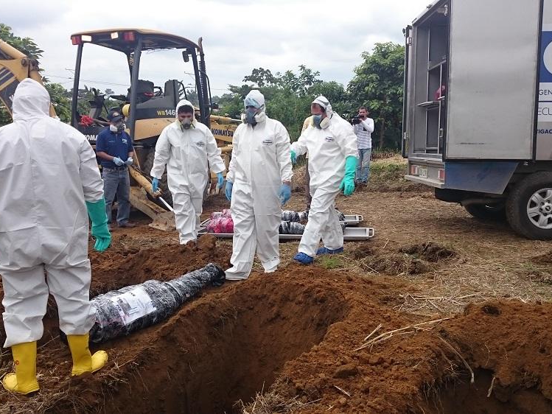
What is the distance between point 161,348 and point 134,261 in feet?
6.73

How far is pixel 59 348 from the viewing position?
13.2ft

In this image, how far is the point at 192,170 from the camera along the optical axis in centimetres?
677

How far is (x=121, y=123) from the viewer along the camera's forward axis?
8.24 m

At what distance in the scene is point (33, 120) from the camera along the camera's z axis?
335 cm

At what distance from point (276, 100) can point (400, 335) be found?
18.7 m

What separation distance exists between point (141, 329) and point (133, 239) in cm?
353

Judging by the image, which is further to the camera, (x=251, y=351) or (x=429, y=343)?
(x=251, y=351)

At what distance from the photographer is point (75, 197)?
3.40 m

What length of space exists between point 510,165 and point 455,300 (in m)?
3.04

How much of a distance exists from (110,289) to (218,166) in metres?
2.38

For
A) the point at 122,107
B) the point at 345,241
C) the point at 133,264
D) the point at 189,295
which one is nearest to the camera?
the point at 189,295

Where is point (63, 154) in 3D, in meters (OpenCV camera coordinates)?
(-1.33, -0.33, 3.33)

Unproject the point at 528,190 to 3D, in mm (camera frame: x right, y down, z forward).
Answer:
(3206, -211, 6760)

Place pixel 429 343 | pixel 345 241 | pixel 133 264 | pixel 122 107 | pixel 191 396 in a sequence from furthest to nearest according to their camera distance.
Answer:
pixel 122 107, pixel 345 241, pixel 133 264, pixel 191 396, pixel 429 343

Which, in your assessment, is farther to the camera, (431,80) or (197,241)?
(431,80)

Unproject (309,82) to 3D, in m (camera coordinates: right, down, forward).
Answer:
(1.43, -5.29, 22.49)

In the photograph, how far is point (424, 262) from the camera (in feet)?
19.0

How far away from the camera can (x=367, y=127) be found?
12.3m

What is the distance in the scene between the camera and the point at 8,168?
10.5ft

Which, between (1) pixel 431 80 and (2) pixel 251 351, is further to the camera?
(1) pixel 431 80

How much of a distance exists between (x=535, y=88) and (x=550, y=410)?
4557 millimetres

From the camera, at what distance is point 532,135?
657cm
